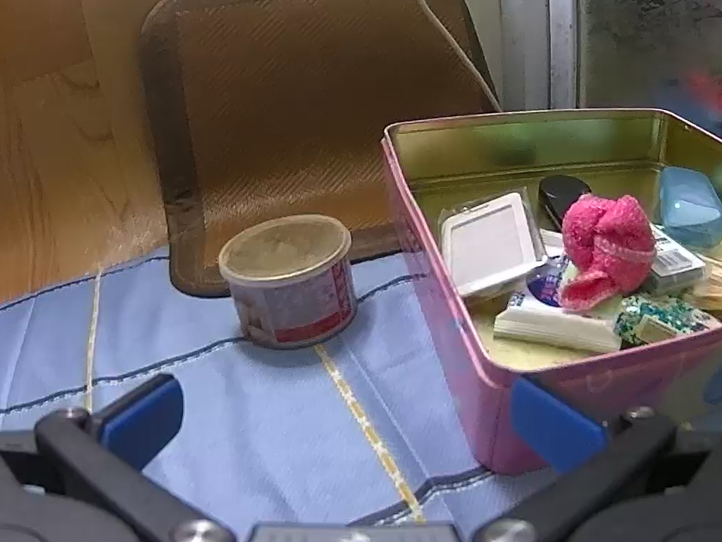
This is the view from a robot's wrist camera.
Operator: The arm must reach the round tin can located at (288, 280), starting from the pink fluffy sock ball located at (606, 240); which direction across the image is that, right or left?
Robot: left
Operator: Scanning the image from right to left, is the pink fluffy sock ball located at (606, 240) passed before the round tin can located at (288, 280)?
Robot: yes
